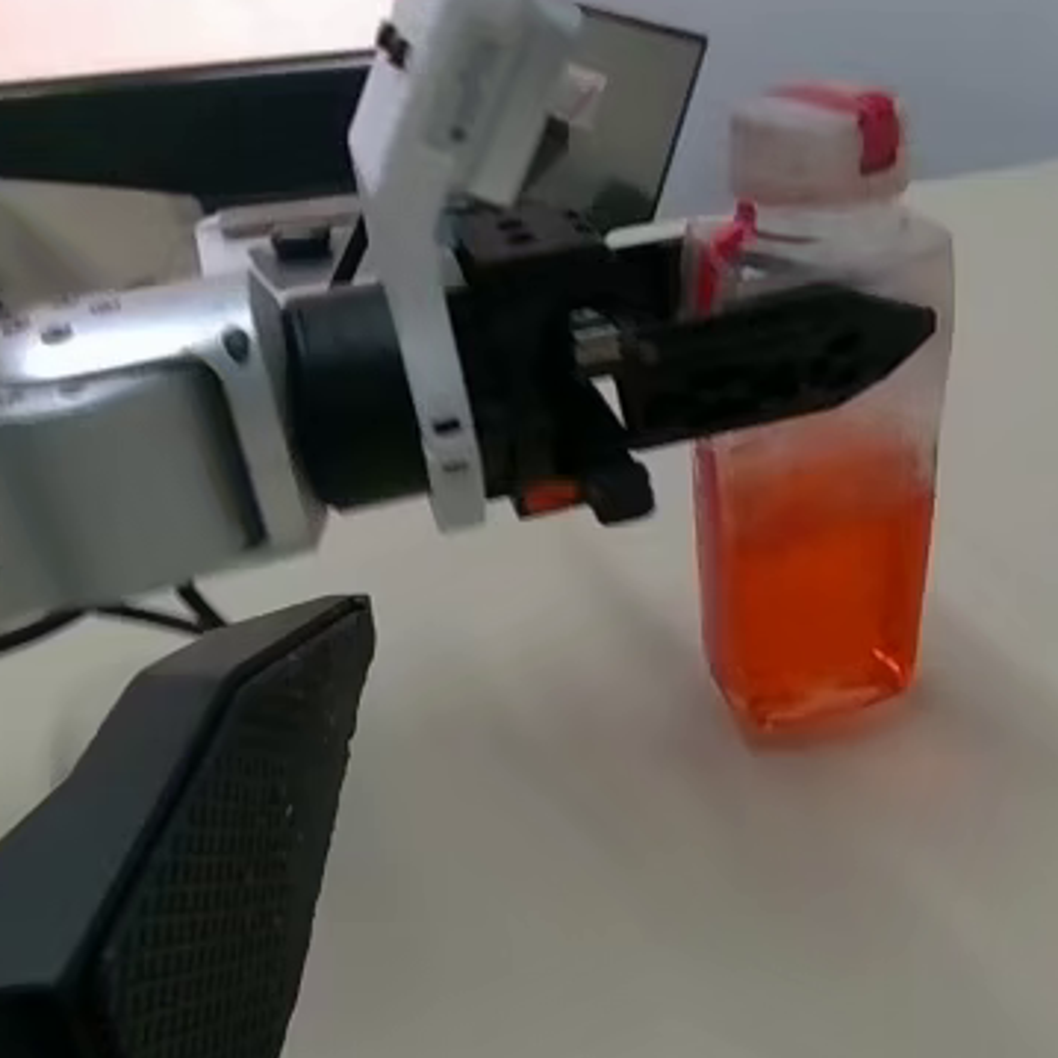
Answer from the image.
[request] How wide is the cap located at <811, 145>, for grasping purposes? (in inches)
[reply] Probably around 1.5 inches.
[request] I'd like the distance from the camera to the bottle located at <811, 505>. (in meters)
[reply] The bottle located at <811, 505> sits about 0.290 meters away.
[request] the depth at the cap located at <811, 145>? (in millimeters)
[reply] It's roughly 252 millimeters from the lens.
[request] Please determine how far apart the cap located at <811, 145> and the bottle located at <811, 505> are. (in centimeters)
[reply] Around 8.7 centimeters, point to point.
